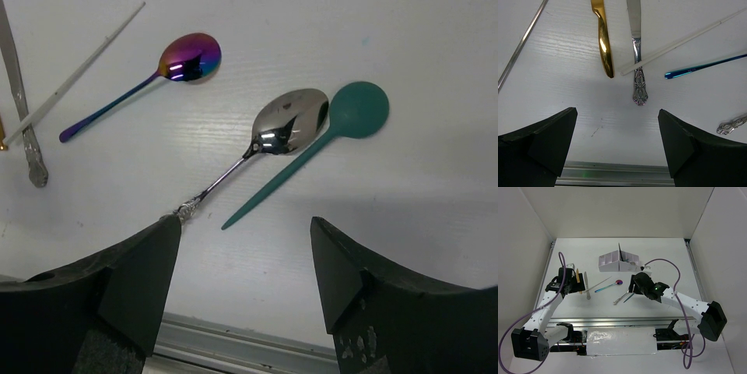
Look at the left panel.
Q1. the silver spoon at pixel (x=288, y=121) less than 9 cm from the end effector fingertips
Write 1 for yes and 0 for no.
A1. 0

